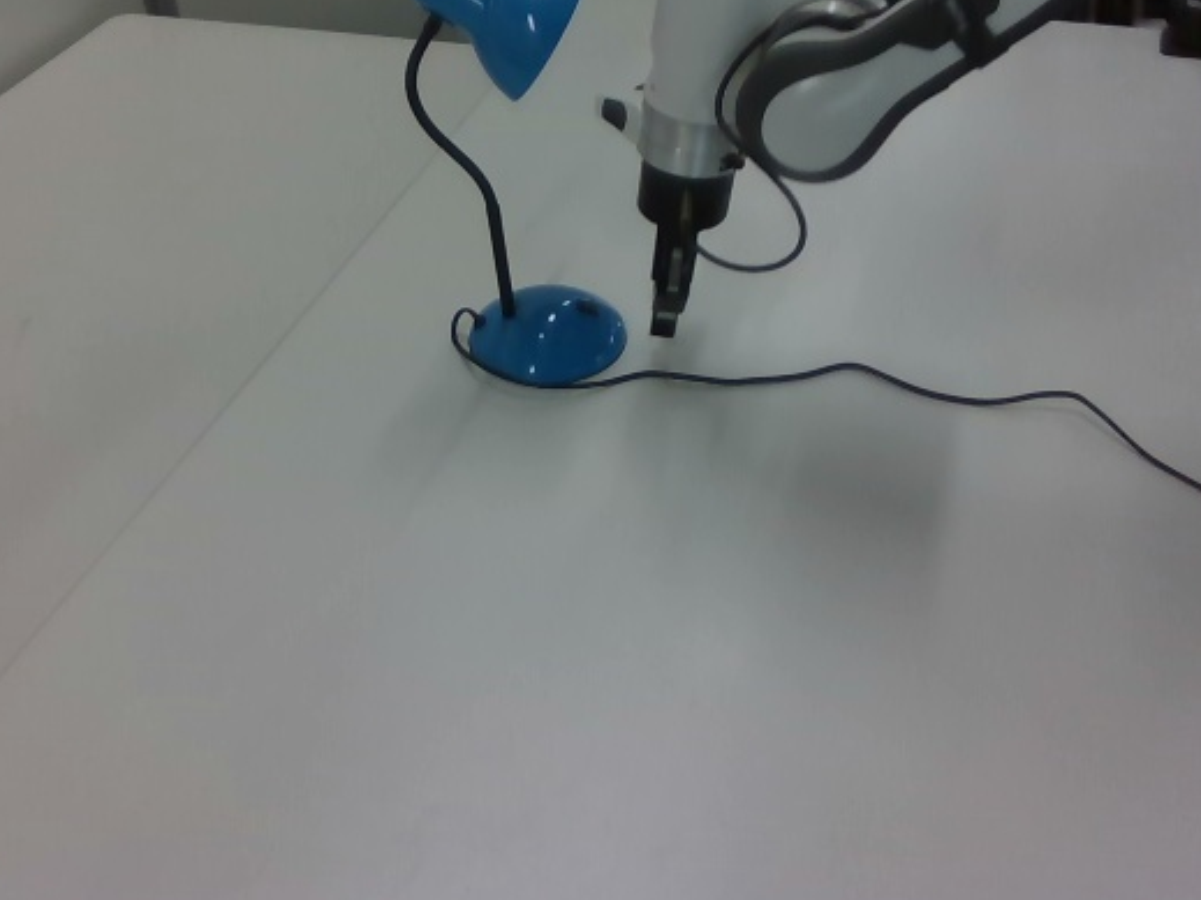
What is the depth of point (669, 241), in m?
1.123
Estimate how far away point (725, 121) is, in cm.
105.0
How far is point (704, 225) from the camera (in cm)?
111.4
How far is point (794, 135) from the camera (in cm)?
93.4
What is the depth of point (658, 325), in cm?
120.4
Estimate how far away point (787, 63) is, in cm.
92.8
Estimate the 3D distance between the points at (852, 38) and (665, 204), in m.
0.228
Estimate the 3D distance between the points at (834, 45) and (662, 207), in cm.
22.2
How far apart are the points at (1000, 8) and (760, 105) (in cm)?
15.9
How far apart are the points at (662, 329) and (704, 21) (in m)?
0.299
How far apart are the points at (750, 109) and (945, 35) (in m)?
0.132
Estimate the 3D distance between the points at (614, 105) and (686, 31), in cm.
12.1
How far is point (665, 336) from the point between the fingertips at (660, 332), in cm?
1.5
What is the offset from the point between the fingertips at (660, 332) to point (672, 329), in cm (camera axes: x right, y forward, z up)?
0.8, -1.3, 0.2
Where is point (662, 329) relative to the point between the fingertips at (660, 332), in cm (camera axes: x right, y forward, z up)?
0.0, -1.7, 0.2
